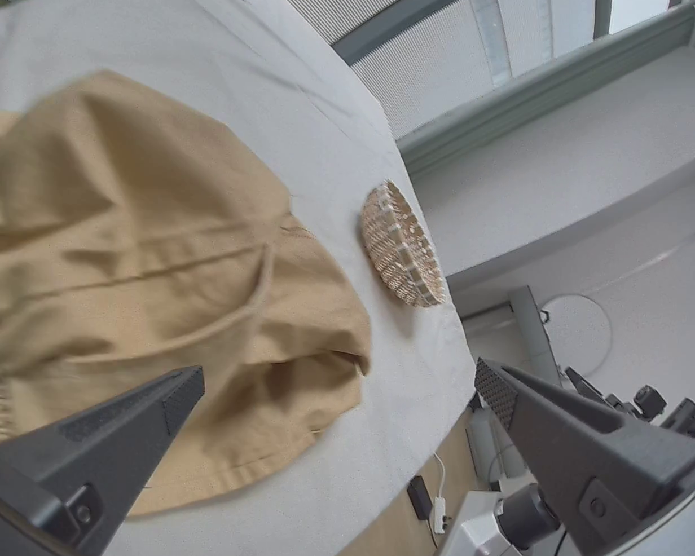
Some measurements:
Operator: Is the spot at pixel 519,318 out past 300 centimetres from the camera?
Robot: Nope
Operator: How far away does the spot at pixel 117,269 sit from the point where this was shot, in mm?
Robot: Looks like 105 millimetres.
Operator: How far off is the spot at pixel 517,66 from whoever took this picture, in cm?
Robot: The camera is 130.8 centimetres from the spot at pixel 517,66.
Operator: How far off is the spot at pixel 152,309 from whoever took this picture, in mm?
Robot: 124 millimetres.
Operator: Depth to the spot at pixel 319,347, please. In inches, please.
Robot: 8.8 inches, roughly.
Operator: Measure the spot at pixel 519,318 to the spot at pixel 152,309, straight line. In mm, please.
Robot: approx 2315 millimetres
